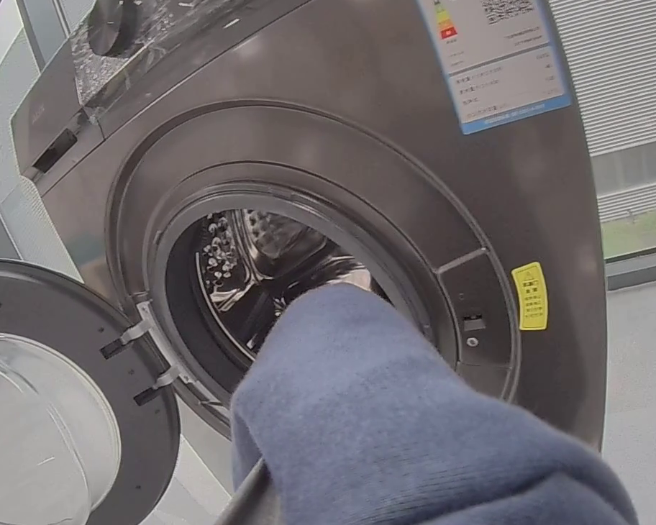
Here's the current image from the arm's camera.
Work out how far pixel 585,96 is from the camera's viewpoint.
0.778 metres
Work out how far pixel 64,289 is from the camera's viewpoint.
0.382 metres
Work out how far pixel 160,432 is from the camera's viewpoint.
0.445 metres
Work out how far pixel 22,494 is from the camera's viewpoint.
0.352 metres
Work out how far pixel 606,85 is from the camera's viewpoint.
0.745 metres
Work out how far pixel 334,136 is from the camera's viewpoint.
0.250 metres
